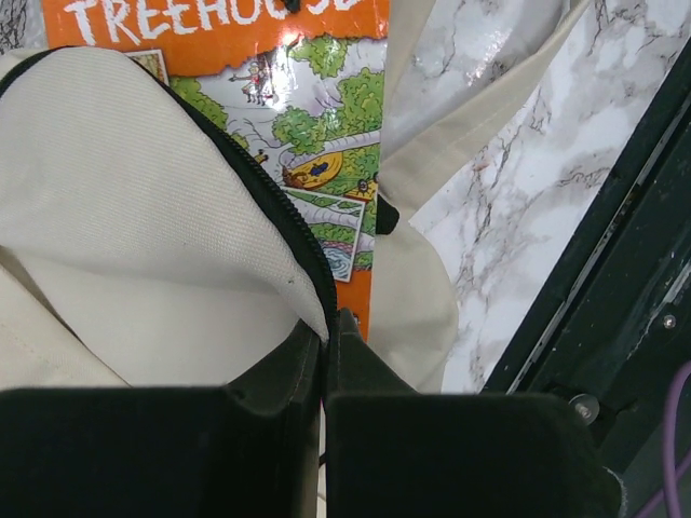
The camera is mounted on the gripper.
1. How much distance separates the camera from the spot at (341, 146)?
0.155 meters.
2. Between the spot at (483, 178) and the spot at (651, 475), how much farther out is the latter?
0.068 meters.
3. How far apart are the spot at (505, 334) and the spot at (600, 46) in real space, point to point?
0.217 meters.
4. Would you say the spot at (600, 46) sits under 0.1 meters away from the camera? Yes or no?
No.
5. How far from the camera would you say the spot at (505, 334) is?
0.331 meters.
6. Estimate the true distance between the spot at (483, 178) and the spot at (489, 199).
0.016 meters.
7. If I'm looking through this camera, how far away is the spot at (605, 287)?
0.333 meters.
